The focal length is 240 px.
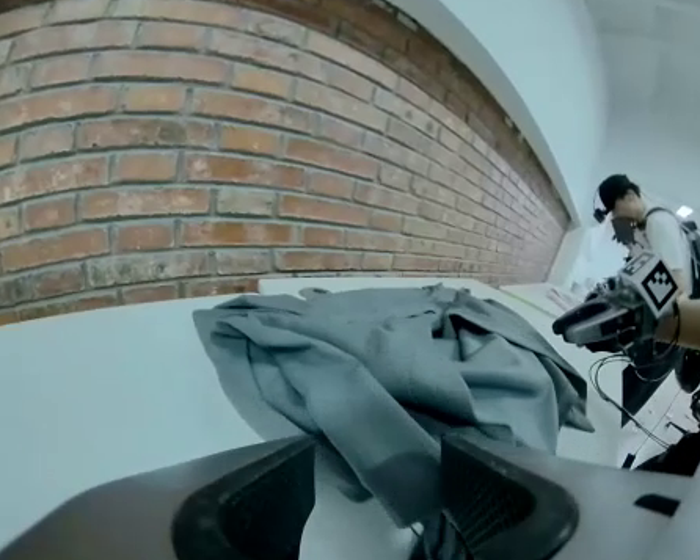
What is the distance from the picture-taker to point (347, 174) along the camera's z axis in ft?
1.807

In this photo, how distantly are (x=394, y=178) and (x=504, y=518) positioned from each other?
0.684 metres

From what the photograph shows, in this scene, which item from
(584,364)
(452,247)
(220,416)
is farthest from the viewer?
(452,247)

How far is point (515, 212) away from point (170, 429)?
148.2 centimetres

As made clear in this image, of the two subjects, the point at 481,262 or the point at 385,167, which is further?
the point at 481,262

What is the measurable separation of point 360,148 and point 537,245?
168.7cm

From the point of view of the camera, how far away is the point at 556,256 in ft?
6.766

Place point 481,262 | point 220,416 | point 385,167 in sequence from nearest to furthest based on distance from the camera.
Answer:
point 220,416
point 385,167
point 481,262

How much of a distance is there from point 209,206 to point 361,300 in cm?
33.3

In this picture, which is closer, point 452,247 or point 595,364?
point 595,364

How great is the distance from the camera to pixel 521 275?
1.517m

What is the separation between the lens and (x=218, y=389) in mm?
203

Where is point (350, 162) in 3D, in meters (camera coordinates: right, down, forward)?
(-0.002, -0.276, 0.543)

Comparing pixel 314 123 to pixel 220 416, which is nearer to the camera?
pixel 220 416

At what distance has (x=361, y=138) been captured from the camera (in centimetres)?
53.6

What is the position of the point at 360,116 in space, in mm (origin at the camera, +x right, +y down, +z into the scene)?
(15, -379, 512)

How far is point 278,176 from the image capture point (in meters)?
0.472

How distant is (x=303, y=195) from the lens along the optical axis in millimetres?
514

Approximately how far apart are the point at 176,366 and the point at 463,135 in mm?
934

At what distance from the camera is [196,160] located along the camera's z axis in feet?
1.251

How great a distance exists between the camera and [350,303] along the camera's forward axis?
0.374 meters

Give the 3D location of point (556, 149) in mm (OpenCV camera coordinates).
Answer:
(939, -675, 843)

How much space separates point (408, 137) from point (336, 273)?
0.418 m
